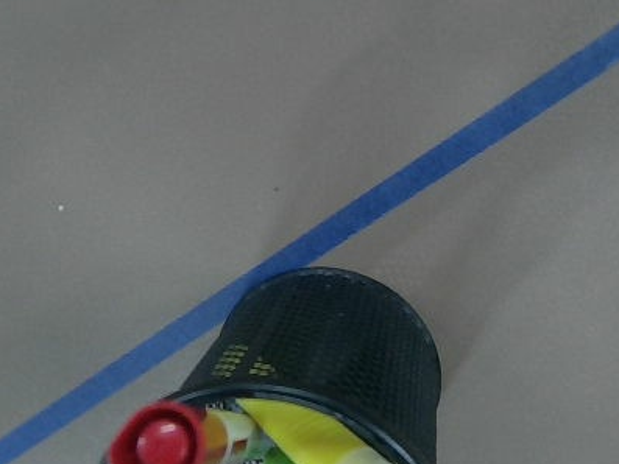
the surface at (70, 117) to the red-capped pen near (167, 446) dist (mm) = 155
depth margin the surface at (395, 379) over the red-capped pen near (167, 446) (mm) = 64
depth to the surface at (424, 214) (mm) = 242
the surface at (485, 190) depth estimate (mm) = 236
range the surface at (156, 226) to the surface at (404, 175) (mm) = 90
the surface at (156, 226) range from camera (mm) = 258
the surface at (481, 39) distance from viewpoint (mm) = 224
